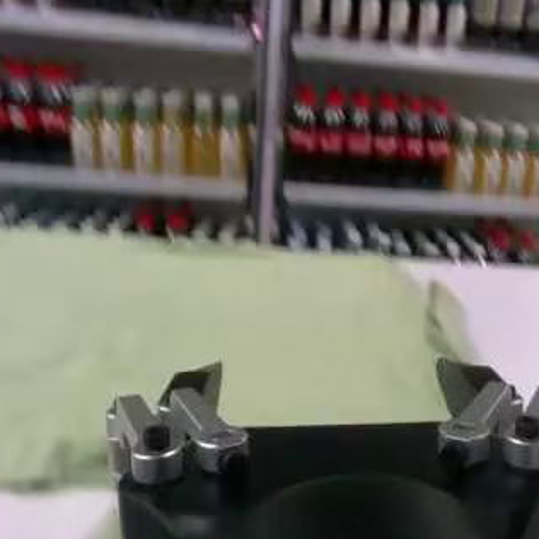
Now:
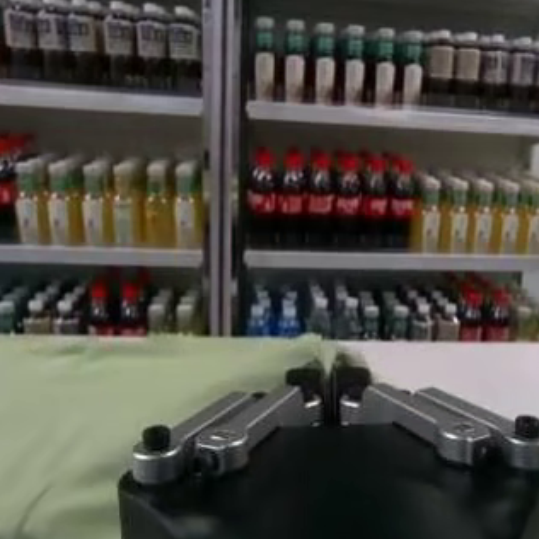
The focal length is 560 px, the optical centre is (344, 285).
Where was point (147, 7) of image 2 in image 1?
out of view
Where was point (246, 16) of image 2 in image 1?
out of view
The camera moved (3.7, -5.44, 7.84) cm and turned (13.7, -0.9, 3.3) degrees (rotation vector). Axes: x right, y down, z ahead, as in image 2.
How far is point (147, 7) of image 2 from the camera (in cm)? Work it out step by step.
In image 1: out of view, so can't triangulate
Depth by eye ≈ 133.0 cm
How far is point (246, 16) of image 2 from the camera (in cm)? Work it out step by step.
In image 1: out of view, so can't triangulate
Depth by eye ≈ 126.6 cm
